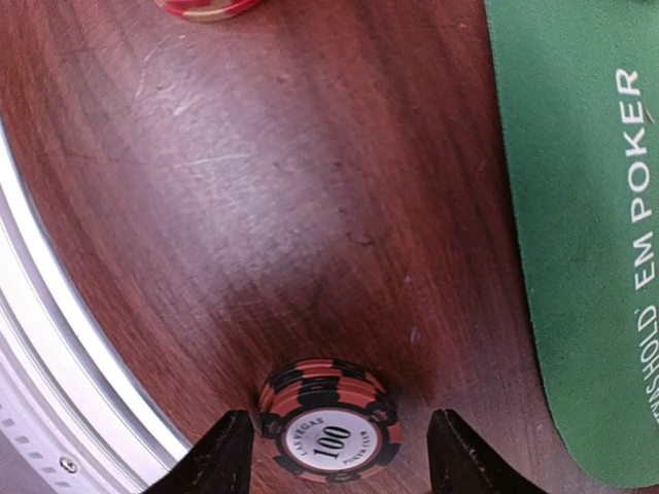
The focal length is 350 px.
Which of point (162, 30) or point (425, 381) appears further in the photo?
point (425, 381)

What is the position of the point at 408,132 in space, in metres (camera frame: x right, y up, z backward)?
(0.018, 0.027, -0.079)

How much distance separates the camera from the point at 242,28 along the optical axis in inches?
2.87

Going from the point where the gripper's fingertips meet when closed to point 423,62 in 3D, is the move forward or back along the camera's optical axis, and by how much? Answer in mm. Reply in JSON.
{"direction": "back", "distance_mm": 18}

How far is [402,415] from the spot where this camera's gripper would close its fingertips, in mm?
21

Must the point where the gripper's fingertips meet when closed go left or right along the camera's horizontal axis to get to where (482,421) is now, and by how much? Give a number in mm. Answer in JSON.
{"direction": "right", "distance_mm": 49}

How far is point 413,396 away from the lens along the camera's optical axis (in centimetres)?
9.8

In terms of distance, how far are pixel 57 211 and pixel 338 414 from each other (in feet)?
0.336

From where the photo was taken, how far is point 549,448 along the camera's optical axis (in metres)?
0.107

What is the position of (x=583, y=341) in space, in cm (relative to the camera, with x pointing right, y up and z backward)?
(8.1, -3.2, -9.1)

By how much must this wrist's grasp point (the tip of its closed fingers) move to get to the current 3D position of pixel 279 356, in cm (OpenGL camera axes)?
(-1.7, 2.3, -0.3)

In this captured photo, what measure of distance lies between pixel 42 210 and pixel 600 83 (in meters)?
0.173

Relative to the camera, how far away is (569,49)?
7.0cm

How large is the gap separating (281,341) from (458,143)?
7.0 cm

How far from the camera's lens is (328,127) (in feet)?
0.260

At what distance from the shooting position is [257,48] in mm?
74

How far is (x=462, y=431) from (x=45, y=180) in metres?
0.140

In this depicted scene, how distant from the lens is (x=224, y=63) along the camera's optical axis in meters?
0.075

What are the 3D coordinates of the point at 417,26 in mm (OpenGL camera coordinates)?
(20, 53, -72)

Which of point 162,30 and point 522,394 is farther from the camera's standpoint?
point 522,394

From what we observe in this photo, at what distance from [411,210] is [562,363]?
0.244ft

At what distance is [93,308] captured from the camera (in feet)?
0.304

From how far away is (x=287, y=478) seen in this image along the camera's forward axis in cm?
10.9

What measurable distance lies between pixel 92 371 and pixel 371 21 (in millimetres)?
140

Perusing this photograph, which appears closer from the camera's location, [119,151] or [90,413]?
[119,151]
